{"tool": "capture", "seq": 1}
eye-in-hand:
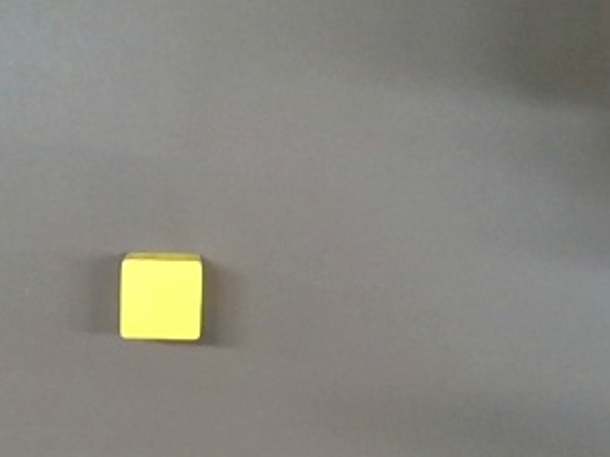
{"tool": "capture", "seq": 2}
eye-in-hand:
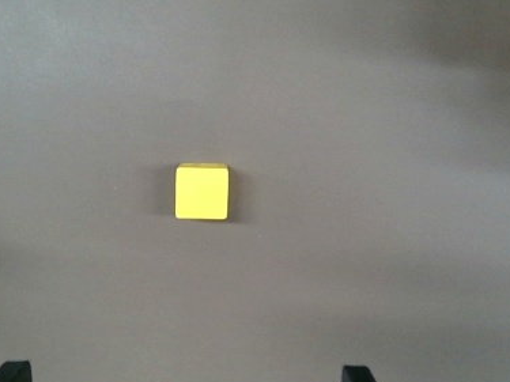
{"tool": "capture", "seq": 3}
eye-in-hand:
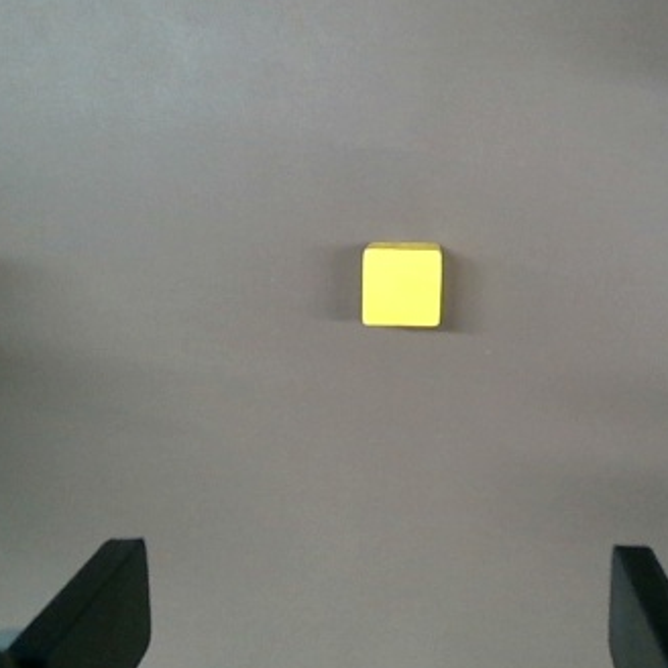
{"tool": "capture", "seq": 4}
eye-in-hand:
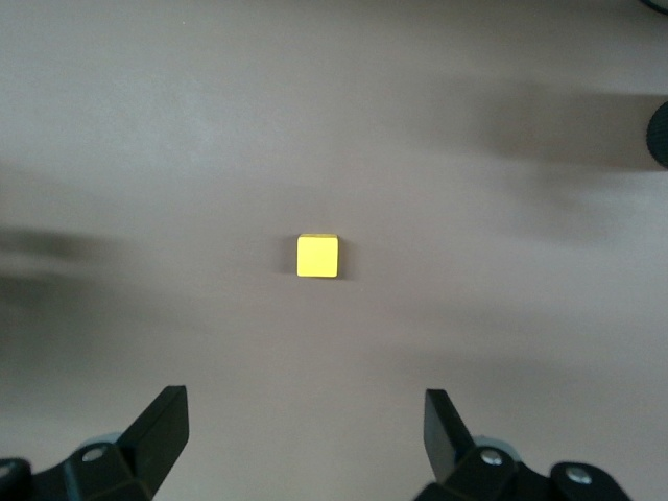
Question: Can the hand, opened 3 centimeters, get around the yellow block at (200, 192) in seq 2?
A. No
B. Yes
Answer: A. No

